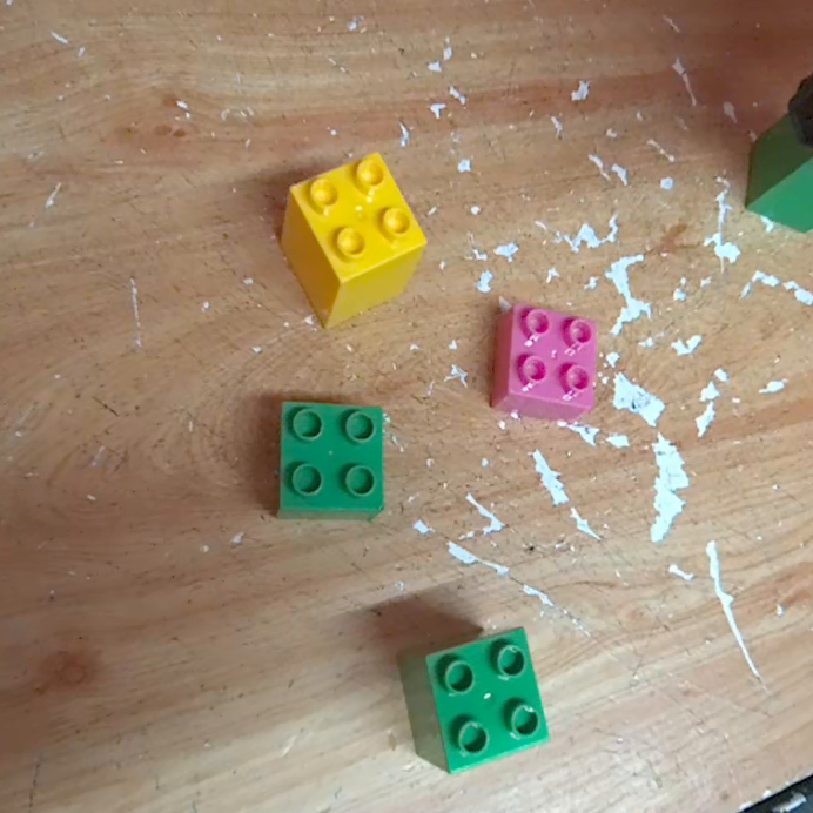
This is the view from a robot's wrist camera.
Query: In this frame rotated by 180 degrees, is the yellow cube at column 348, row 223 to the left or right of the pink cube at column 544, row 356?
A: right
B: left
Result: A
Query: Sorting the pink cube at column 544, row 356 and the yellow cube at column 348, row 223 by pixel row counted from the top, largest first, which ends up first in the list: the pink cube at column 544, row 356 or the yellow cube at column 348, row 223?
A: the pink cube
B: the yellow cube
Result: A
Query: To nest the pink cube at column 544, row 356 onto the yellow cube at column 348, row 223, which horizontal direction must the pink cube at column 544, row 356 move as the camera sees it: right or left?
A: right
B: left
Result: B
